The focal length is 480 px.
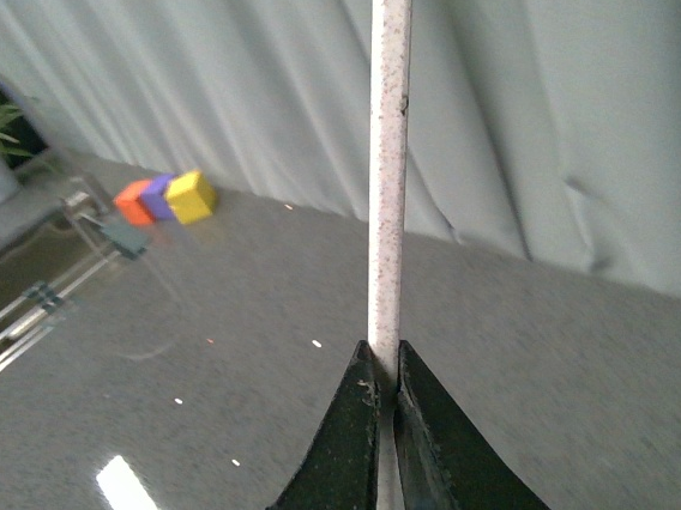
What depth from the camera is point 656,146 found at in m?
0.310

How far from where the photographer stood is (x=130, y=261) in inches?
31.08

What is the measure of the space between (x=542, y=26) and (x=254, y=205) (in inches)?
22.22

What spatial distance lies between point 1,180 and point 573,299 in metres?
1.324

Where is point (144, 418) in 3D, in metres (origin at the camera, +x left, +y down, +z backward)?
(0.208, 0.174, -0.503)

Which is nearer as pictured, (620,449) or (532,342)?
(620,449)

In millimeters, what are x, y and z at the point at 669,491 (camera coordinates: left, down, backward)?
(-200, 144, -294)

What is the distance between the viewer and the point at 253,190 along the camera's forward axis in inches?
31.32

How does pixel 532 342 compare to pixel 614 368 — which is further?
pixel 532 342

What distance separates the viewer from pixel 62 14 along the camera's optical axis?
0.763 meters

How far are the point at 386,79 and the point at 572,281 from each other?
41.9 cm

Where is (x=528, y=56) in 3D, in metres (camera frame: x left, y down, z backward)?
(-0.131, -0.138, -0.331)

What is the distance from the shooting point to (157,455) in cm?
45.9

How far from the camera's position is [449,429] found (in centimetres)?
7.5

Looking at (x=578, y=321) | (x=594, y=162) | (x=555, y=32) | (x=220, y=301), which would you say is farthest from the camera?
(x=220, y=301)

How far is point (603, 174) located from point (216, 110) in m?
0.506

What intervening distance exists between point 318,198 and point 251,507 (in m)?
0.401

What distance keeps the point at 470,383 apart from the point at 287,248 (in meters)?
0.328

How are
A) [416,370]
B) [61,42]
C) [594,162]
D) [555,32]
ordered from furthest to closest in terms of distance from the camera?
[61,42] > [594,162] > [555,32] > [416,370]

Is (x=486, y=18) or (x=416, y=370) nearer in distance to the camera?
(x=416, y=370)

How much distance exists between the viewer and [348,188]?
0.594 metres

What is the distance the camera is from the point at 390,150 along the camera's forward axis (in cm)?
8.1

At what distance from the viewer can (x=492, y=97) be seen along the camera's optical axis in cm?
38.6
